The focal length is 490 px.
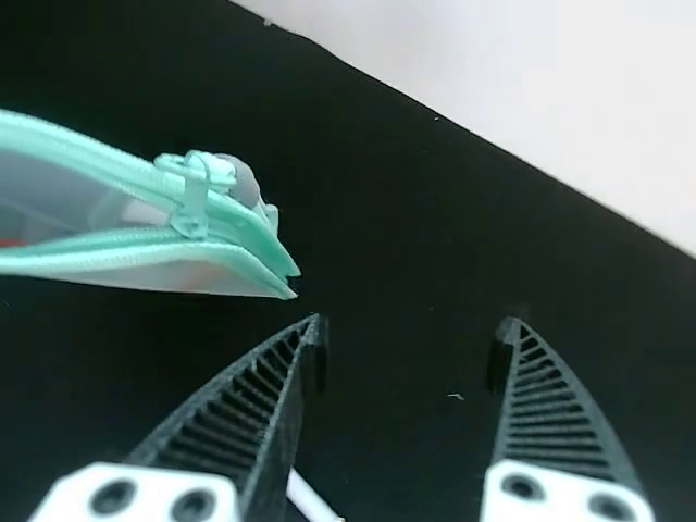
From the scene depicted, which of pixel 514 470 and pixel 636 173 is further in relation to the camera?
pixel 636 173

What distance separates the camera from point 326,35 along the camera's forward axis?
44.1 cm

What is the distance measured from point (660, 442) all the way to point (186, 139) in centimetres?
41.3

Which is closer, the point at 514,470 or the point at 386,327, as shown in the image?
the point at 514,470

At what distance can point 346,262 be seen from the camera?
36.2cm

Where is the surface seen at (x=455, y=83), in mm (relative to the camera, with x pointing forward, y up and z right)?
(444, 161, 85)

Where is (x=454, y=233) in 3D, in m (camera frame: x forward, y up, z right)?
(0.384, 0.022, 0.073)

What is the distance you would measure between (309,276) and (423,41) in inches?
9.04

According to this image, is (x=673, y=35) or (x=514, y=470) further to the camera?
(x=673, y=35)

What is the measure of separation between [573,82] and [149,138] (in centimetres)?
33.9

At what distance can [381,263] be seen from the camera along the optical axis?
36.5 centimetres

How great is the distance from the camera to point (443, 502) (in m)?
0.305

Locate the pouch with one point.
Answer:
(132,233)

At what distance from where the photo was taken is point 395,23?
0.419 m

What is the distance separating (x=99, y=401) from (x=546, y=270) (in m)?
0.329

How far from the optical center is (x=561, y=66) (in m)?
0.394

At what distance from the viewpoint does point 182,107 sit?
0.394 metres

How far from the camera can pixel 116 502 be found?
72 mm
